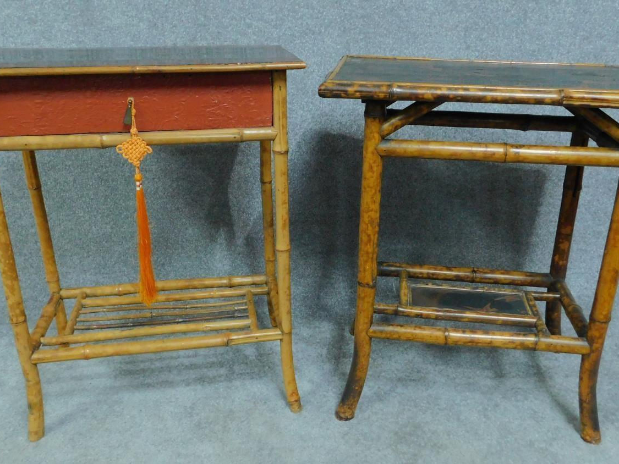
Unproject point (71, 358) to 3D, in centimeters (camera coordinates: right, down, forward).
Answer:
(-45, 24, 111)

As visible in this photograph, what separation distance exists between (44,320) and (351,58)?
0.86 m

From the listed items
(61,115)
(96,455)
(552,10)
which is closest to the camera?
(61,115)

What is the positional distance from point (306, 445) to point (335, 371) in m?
0.25

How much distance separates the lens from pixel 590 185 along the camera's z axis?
1504 millimetres

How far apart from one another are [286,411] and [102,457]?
0.37 m

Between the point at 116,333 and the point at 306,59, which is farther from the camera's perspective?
the point at 306,59

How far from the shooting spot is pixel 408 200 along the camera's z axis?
1.53 metres

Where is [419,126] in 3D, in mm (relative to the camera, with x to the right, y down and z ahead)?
(275, -265, 1439)

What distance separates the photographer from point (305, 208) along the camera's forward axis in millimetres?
1542

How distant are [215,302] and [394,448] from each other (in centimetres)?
52

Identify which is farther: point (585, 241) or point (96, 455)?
point (585, 241)

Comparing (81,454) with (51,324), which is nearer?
(81,454)

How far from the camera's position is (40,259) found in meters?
1.55

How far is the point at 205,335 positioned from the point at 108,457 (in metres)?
0.29

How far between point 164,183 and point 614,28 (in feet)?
3.80

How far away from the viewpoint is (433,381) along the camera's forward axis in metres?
1.32

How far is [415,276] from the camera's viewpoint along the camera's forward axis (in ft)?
4.38

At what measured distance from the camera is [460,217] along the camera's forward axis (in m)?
1.55

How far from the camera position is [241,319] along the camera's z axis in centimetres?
121

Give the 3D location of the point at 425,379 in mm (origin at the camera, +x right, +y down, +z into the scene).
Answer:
(268, 339, 1327)

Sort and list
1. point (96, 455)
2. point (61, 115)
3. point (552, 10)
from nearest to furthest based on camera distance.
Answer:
1. point (61, 115)
2. point (96, 455)
3. point (552, 10)

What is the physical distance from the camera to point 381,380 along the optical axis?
1323 millimetres
